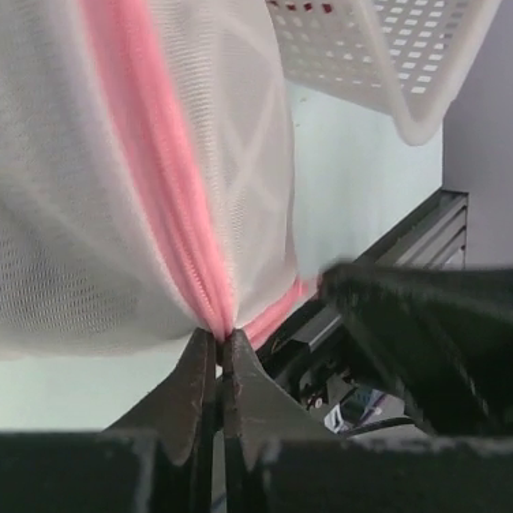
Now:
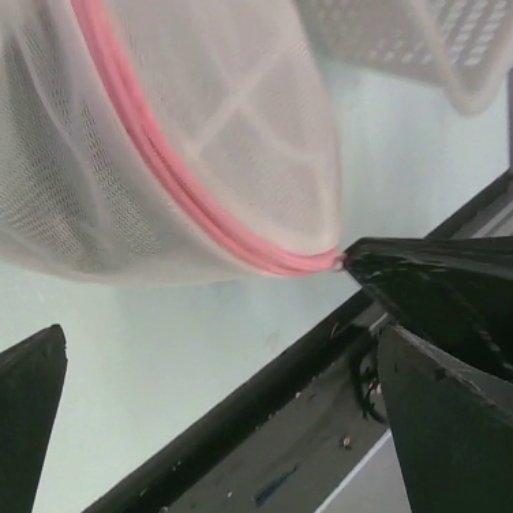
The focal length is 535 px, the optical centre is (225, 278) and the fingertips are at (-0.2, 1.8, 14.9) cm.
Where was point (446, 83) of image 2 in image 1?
[394, 112]
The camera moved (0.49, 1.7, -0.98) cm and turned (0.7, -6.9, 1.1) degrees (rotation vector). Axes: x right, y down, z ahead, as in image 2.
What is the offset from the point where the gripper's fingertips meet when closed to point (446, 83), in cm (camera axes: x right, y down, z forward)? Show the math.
In image 1: (394, 112)
Lens distortion: small
Corrected for the turn = (394, 112) rotated by (-0.7, 6.9, -1.1) degrees = (464, 108)
Parallax in y = 108 - 83 = 25 px
Pixels from centre = 108 - 278 = -170 px
Depth = (focal length * move down - pixels from centre * move ahead) / parallax = (535 * 1.7 - (-170) * (-0.98)) / 25 = (909.5 - 166.6) / 25 = 742.9 / 25 = 29.7 cm
Right of the camera ~ 12.4 cm
Down from the camera ~ -10.9 cm
From the fingertips = (right, down, depth) - fingertips = (12.4, -10.9, 29.7) - (-0.2, 1.8, 14.9) = (12.6, -12.7, 14.8) cm
Between the fingers? no
